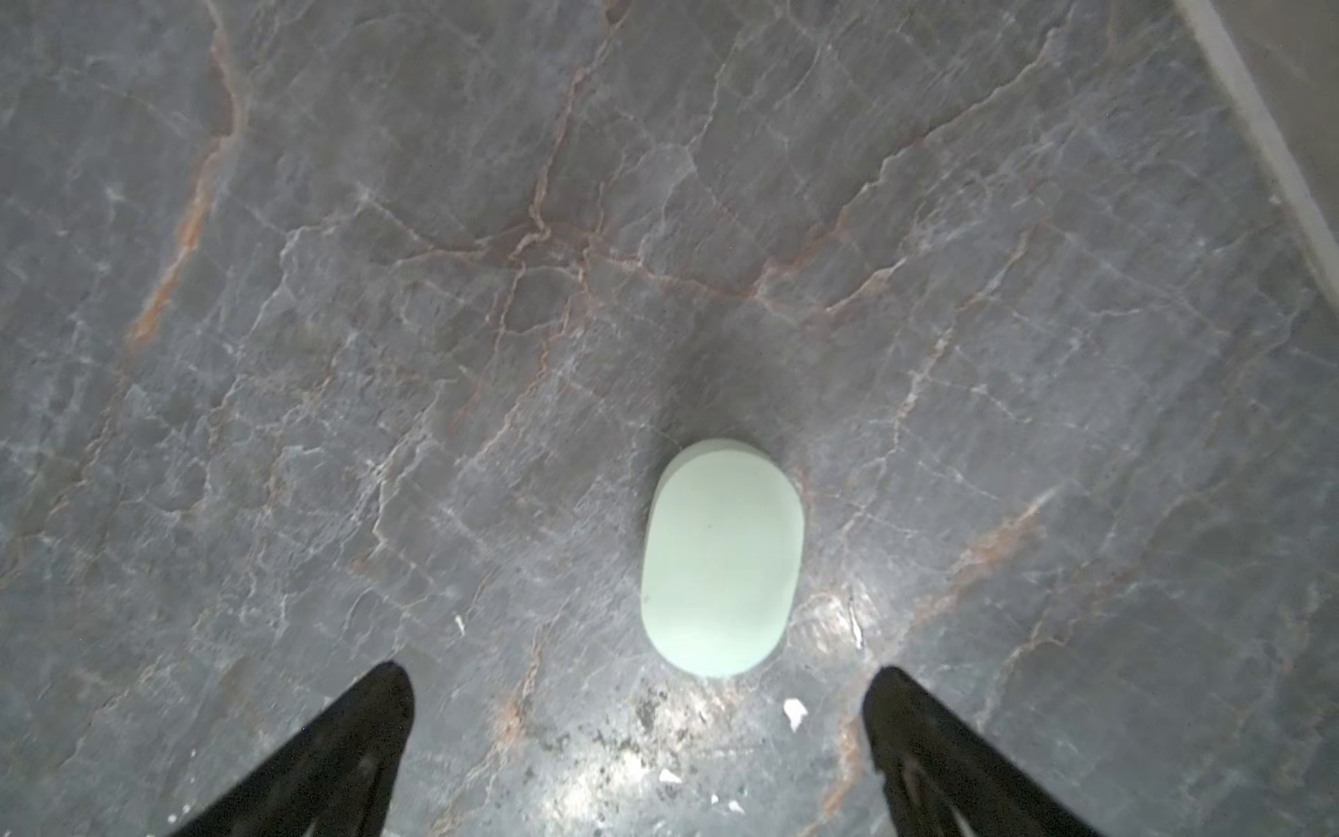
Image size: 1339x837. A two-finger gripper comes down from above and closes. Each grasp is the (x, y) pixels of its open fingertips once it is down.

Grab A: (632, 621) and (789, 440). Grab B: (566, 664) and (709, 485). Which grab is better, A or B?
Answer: A

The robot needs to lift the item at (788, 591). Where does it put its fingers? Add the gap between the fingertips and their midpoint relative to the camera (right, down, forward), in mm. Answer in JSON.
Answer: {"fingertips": [[614, 531], [819, 546]], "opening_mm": 62, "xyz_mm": [22, 34, 142]}

